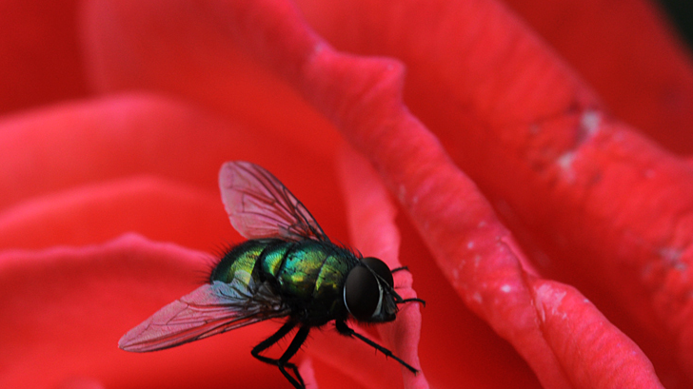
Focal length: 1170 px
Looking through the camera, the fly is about 0.052m away.
